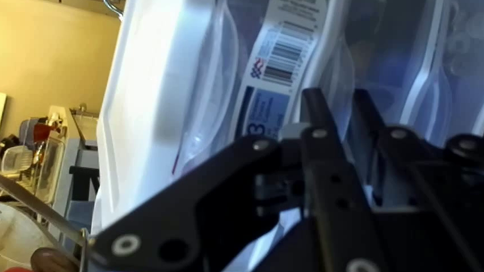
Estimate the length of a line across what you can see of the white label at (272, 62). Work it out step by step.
True span ~ 2.2 cm
Opposite edges: (250, 55), (303, 73)
Span in pixels = sqrt((303 - 250)**2 + (73 - 55)**2) = 56 px
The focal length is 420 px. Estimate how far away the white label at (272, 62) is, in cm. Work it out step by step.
Distance = focal length * true span / span in pixels = 420 * 2.2 / 56 = 16.5 cm
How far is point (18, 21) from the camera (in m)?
3.43
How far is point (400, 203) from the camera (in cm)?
11.0
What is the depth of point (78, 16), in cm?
361.2
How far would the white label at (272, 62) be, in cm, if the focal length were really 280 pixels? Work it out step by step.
Distance = focal length * true span / span in pixels = 280 * 2.2 / 56 = 11.0 cm
